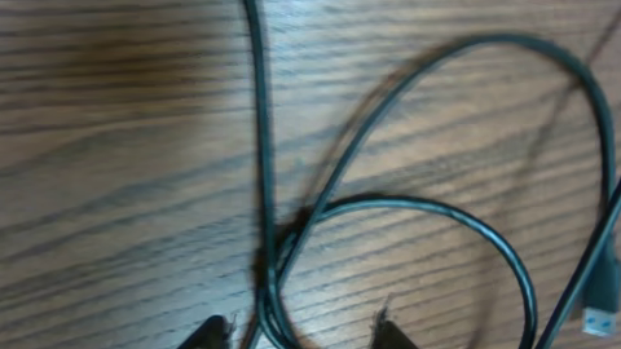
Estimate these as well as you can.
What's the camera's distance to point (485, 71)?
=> 157 mm
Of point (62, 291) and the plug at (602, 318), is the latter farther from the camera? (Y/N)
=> Y
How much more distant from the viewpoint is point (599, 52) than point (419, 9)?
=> 22 mm
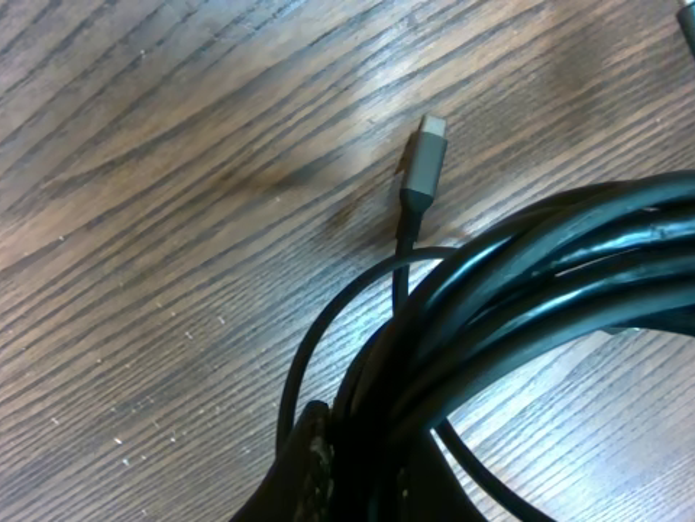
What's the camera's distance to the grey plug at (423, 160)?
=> 149 mm
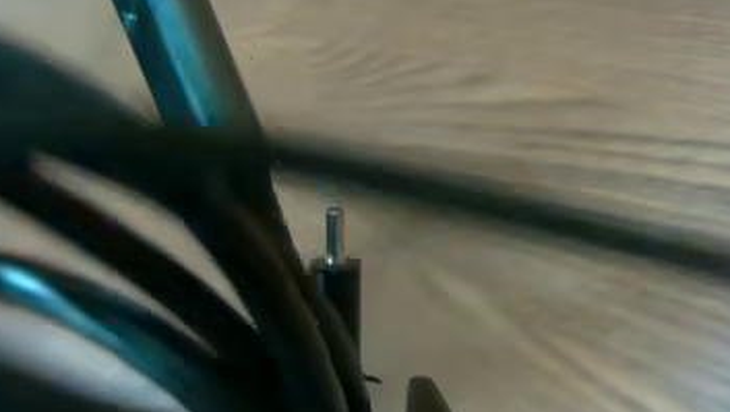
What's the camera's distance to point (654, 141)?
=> 319 mm
